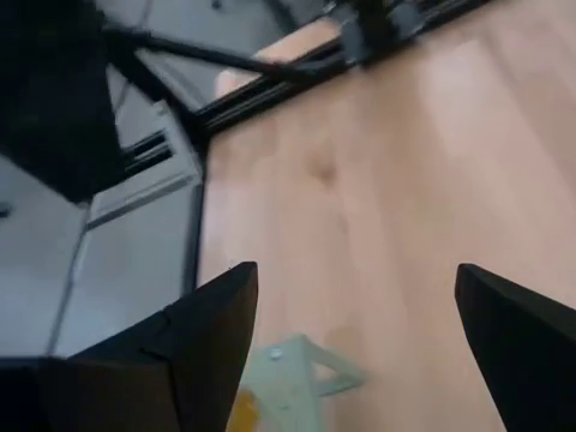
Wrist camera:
Which of point (71, 313) and point (226, 413) is at the greater distance from the camera? point (71, 313)
What's the camera's distance to point (479, 63) (mm)? around 493 millimetres
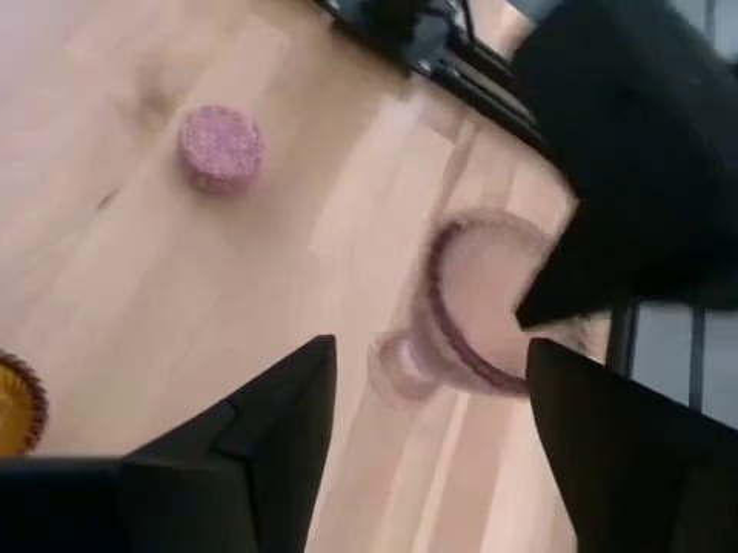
Which of point (114, 76) and point (462, 29) is at the greater distance from the camera? point (462, 29)
What's the camera's distance to point (474, 88) (mm)? around 529 millimetres
